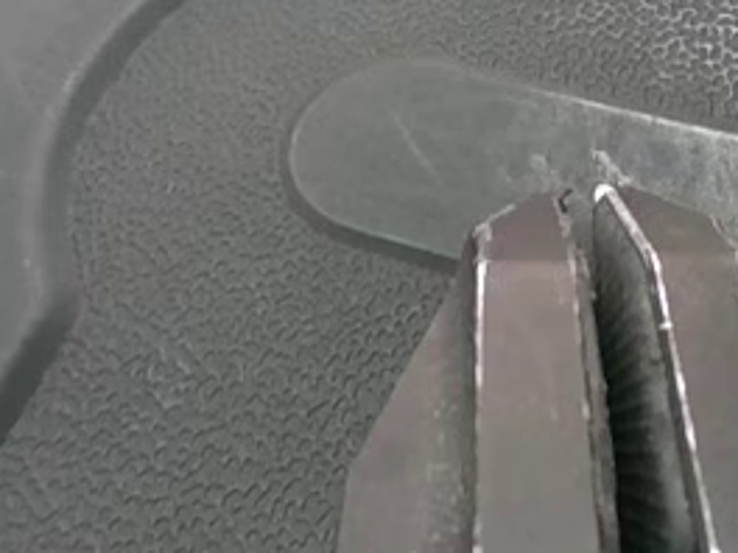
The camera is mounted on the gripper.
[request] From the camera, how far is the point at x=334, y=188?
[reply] 0.128 m.
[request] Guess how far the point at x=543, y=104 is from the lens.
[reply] 0.129 m.
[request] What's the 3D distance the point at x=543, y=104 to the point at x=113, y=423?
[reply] 0.059 m.
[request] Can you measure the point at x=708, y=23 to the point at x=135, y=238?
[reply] 0.074 m.
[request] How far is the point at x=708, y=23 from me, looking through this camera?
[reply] 0.134 m.
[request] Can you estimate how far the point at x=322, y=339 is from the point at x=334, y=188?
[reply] 0.020 m.
